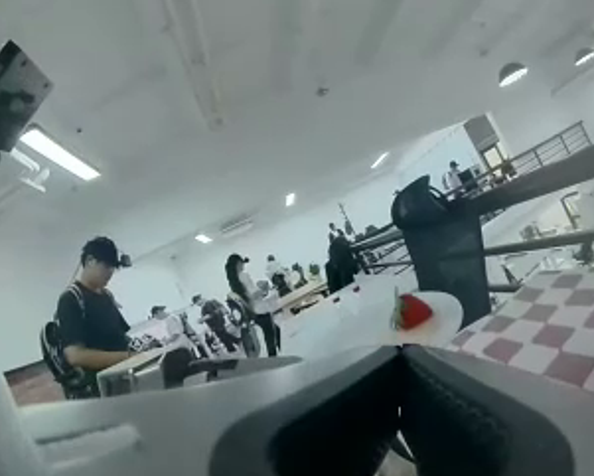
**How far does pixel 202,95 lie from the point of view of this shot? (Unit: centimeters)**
381.1

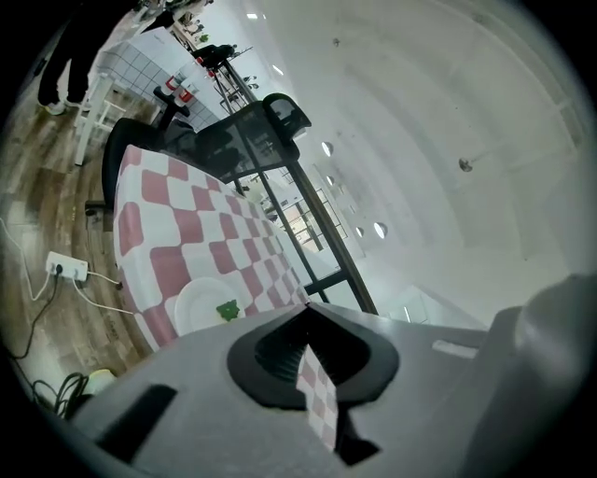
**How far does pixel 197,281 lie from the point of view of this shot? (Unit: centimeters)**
23.7

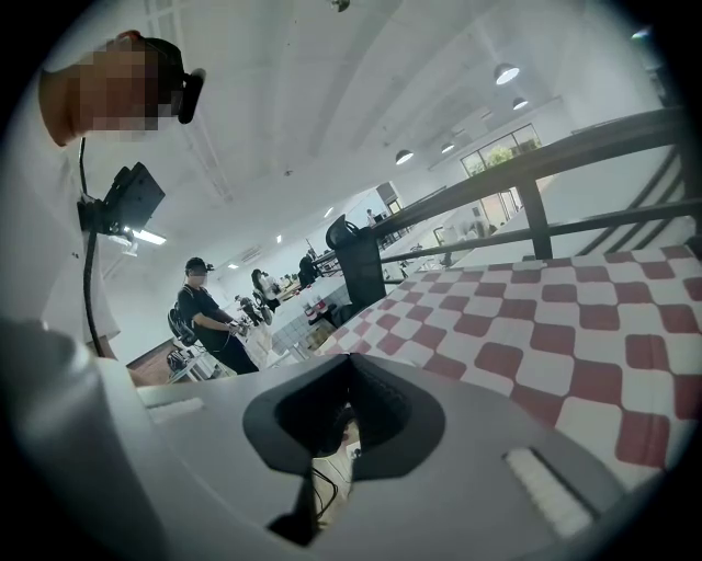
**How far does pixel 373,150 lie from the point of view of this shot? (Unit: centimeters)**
425.8

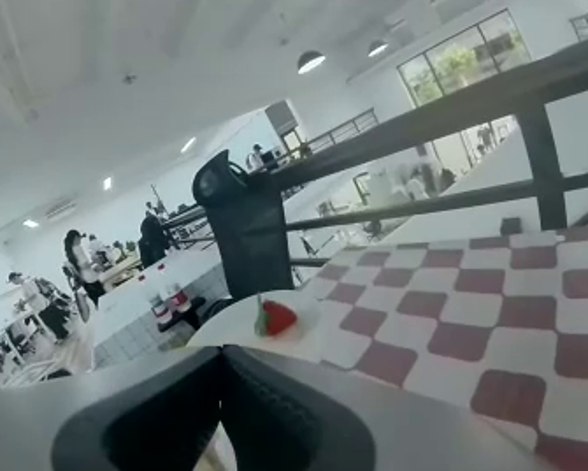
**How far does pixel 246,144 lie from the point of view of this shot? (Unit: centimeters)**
519.7

